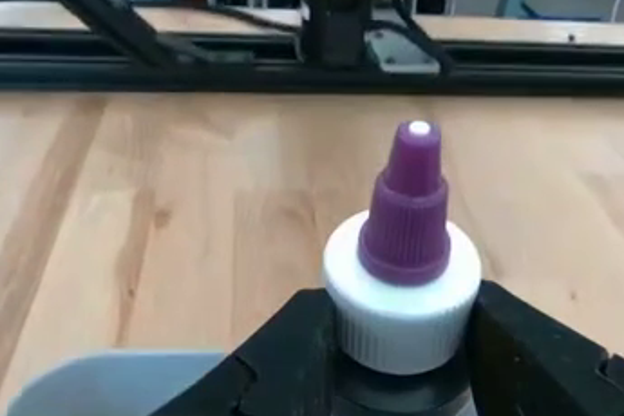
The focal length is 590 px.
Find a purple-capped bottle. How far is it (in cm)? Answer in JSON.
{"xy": [402, 261], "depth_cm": 9.1}
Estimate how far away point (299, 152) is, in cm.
39.8
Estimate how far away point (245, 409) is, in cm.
6.0
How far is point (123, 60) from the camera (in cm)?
43.9
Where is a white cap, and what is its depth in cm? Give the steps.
Pixel: (402, 324)
Opposite edges: (327, 286), (470, 304)
Size in the image = √((470 − 327)² + (304 − 286)²) = 144 px
Physical size ≈ 2.3 cm
Depth = focal length × physical size / size in the image = 590 × 2.3 / 144 = 9.4 cm
